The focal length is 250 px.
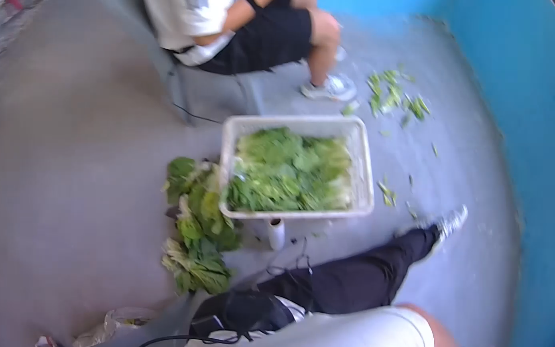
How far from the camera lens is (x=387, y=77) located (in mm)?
1304

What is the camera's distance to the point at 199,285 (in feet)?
3.013

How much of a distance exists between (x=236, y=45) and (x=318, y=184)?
1.949ft

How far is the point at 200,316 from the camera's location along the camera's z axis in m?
0.390

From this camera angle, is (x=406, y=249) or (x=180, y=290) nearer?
(x=406, y=249)

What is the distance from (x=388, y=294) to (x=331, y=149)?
0.598 m

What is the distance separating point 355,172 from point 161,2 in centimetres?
92.1

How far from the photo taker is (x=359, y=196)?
36.56 inches

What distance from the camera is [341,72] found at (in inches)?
48.65

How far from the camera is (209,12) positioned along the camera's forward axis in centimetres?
46.8

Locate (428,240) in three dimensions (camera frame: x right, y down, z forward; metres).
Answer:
(0.616, 0.286, 0.838)

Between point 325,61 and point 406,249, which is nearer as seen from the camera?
point 406,249

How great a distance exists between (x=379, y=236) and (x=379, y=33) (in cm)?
137.0

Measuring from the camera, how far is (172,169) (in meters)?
1.089

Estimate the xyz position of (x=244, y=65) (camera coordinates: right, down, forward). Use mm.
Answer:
(-106, -363, 770)

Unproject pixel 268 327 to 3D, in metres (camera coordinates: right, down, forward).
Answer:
(-0.006, 0.267, 0.365)

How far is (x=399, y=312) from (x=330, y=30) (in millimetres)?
790

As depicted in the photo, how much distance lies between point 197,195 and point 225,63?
1.617 ft

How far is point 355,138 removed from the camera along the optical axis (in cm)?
93.8

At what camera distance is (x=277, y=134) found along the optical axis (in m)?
0.927
